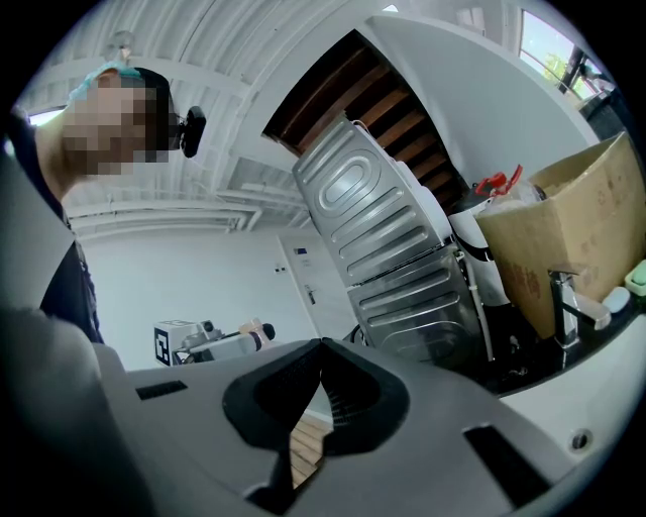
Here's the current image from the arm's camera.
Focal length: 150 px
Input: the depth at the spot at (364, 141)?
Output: approx. 0.59 meters
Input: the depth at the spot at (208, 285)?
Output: approx. 1.52 meters
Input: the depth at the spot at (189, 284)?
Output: approx. 1.37 meters
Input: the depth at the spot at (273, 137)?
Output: approx. 1.21 meters
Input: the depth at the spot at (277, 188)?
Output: approx. 1.77 meters
